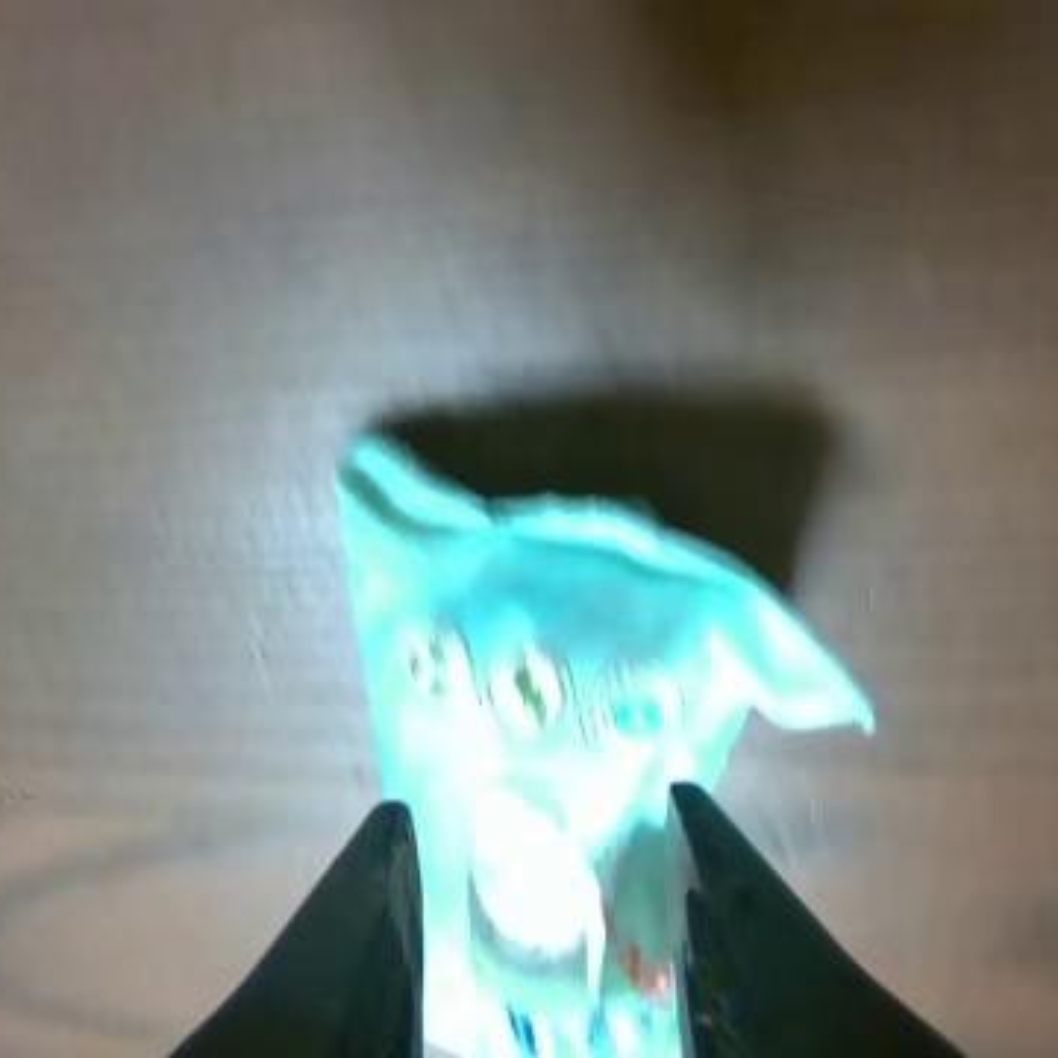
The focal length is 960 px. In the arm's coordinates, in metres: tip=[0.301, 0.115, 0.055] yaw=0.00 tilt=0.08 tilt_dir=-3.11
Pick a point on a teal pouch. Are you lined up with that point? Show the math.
Teal pouch: at (577, 642)
Where the gripper would land: (535, 683)
Gap right in the image ≈ 0.005 m
Gap up in the image ≈ 0.005 m
Image right, in the arm's axes = (cos(yaw), sin(yaw)) = (cos(0.00), sin(0.00)) = (1.000, 0.000)
Image up, in the arm's axes = (-sin(yaw), cos(yaw)) = (0.000, 1.000)
Move = gap right × image right + gap up × image up = 0.005 × (1.000, 0.000) + 0.005 × (0.000, 1.000) = (0.005, 0.005) m
New position = tip + move = (0.301, 0.115) + (0.005, 0.005) = (0.306, 0.120) m
Length of the move = √(0.005² + 0.005²) = 0.007 m
Lined up (within 0.02 m)? 0.007 < 0.02, so yes
